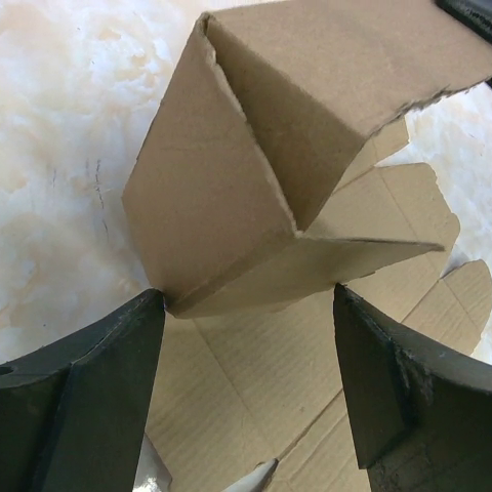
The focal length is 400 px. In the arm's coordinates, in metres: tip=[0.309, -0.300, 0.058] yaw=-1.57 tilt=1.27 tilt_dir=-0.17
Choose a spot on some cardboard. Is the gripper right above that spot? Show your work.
Cardboard: at (283, 87)
Spot straight below the gripper: (246, 298)
Error right in the image: about -0.029 m (as if seen from straight overhead; perspective puts the point's pixel right of the landing spot)
Error up in the image: about 0.027 m
Image right, in the arm's axes = (cos(yaw), sin(yaw)) = (cos(-1.57), sin(-1.57)) = (0.001, -1.000)
Image up, in the arm's axes = (-sin(yaw), cos(yaw)) = (1.000, 0.001)
Move = error right * image right + error up * image up = -0.029 * (0.001, -1.000) + 0.027 * (1.000, 0.001) = (0.027, 0.029) m
New position = tip + move = (0.309, -0.300) + (0.027, 0.029) = (0.336, -0.271) m
Length of the move = sqrt(0.027^2 + 0.029^2) = 0.040 m
Lined up (within 0.02 m)? 0.040 >= 0.02, so no
